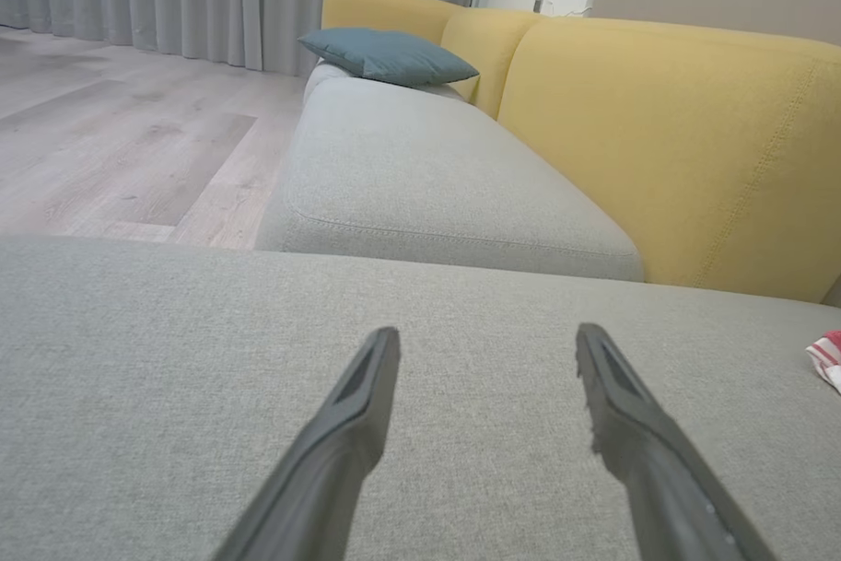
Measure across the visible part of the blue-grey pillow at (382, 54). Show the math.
Physical span ≈ 66.1 cm
Edges: (300, 38), (477, 73)
Apparent span = √((477 - 300)² + (73 - 38)²) = 180 px
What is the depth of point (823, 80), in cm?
56.2
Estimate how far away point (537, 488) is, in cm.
21.9
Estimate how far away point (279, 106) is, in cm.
236.3
